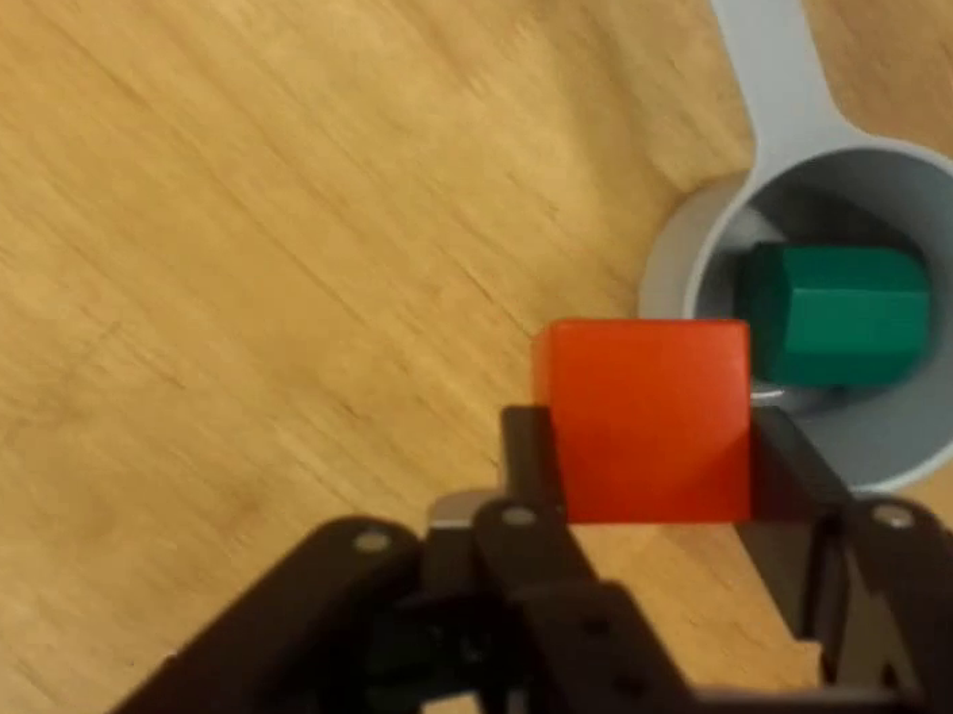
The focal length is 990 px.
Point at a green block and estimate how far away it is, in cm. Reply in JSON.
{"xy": [833, 302], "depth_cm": 24.7}
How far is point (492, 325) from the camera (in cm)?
28.3
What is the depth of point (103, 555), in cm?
28.0
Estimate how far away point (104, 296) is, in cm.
26.8
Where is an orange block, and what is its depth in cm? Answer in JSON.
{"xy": [641, 380], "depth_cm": 15.9}
